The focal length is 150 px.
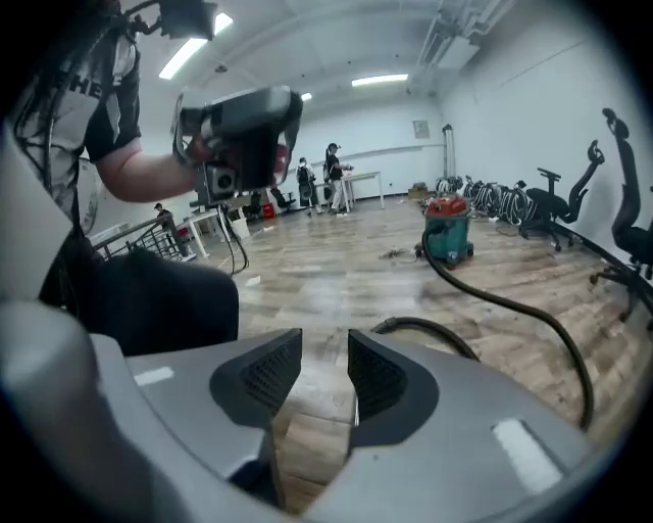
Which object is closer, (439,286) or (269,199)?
(439,286)

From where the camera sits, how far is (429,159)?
3.457m

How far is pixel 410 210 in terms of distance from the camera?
2.360 metres

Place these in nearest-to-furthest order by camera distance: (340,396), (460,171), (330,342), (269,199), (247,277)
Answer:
(340,396) < (330,342) < (247,277) < (460,171) < (269,199)

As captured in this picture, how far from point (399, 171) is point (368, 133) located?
1379 millimetres

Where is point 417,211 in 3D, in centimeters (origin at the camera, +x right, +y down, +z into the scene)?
(149.2, -74.0, 225.3)

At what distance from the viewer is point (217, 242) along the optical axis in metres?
3.232

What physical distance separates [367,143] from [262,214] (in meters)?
4.129

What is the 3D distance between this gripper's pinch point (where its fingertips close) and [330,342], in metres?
0.564

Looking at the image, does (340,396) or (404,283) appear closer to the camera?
(340,396)

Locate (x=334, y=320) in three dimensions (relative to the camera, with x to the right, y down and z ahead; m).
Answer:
(0.038, 0.294, 0.694)

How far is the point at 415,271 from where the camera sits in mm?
898

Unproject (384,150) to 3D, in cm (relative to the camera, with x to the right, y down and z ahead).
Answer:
(163.9, -301.0, 371.5)

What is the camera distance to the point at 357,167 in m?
4.135

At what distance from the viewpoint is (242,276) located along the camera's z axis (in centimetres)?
132.6

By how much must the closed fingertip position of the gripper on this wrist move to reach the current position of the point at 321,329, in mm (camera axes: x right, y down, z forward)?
(-11, 270, 551)

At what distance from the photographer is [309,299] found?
0.867m

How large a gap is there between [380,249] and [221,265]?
1.824 m

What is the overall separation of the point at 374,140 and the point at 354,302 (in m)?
4.683

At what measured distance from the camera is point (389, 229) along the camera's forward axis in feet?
5.602

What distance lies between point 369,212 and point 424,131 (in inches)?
128.27

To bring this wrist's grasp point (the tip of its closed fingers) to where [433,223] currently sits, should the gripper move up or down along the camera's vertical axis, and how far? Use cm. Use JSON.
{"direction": "up", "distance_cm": 26.8}

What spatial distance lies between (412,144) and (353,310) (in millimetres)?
4865

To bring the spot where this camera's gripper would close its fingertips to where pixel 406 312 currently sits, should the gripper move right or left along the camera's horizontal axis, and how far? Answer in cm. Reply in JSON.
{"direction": "right", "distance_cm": 37.4}

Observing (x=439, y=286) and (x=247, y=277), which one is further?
(x=247, y=277)

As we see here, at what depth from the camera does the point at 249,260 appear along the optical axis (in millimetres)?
1662

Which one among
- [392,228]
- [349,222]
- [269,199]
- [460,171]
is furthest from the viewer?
[269,199]
